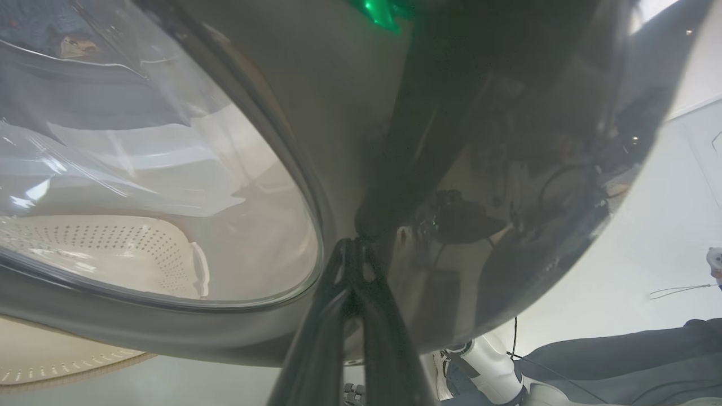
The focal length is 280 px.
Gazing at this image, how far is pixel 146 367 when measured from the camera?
0.465 metres

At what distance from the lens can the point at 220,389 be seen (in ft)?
1.695
